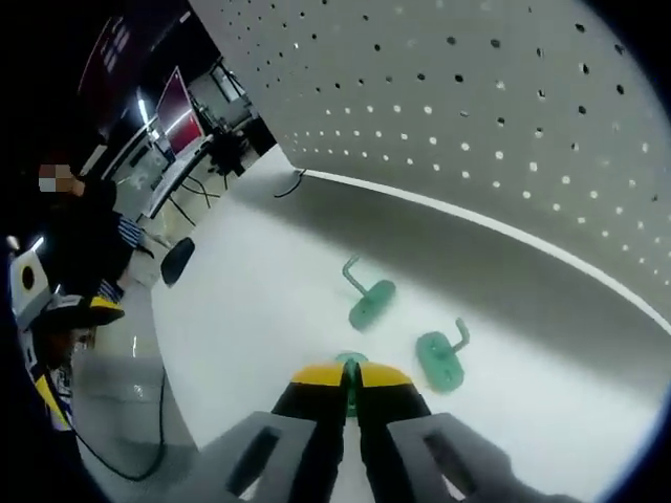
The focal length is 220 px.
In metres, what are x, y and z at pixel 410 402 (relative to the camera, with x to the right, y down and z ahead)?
(0.022, 0.053, 0.066)

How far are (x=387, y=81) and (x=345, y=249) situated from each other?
15.5 centimetres

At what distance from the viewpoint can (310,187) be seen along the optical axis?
29.9 cm

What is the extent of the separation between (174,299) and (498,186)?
1.514 ft

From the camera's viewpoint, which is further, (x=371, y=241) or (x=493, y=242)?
(x=371, y=241)

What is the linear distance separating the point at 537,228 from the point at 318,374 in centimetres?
18.7

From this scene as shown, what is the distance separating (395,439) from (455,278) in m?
0.139

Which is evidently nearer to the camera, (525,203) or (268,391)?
(525,203)

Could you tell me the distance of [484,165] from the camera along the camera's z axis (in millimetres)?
128

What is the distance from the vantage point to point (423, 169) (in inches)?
6.89

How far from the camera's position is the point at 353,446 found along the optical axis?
115 mm

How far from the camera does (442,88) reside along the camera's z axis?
0.328 ft

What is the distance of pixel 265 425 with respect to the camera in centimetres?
4.8

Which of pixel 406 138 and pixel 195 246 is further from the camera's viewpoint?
pixel 195 246

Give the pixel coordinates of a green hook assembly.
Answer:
(347, 363)

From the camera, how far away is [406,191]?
0.214 m

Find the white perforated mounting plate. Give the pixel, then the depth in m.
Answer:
(504, 126), 0.093 m

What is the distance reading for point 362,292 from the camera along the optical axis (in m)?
0.181

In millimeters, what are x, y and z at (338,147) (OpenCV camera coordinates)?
(-12, -121, 222)

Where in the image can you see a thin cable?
(293,189)
